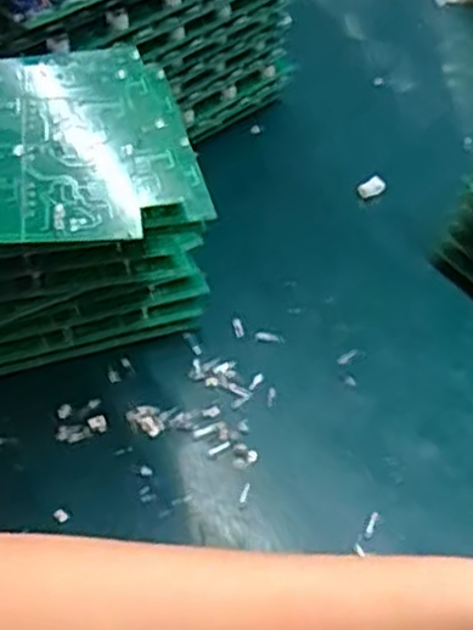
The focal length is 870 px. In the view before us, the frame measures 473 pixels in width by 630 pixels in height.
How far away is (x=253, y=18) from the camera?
61.3 centimetres

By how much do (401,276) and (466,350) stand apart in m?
0.072

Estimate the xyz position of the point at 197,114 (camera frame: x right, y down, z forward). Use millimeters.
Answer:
(-28, -141, 620)

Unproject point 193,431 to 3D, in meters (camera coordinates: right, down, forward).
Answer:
(-0.022, 0.061, 0.454)

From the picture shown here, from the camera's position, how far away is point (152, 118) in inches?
15.64

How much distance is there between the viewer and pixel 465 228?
1.802 ft

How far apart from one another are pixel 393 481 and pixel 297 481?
0.154 feet

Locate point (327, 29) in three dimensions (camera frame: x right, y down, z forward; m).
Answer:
(0.092, -0.289, 0.896)

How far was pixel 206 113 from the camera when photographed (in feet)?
2.070

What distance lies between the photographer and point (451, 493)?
42.0 centimetres

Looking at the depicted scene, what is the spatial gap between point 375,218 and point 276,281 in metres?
0.106

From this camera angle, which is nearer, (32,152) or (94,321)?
(32,152)

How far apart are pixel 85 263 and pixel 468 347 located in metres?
0.228

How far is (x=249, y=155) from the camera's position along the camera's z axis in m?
0.637

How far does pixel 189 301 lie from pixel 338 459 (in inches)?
4.86

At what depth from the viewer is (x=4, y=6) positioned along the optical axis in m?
0.461

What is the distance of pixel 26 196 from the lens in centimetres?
34.5

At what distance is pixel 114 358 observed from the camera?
48.5 centimetres

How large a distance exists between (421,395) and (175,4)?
281 mm
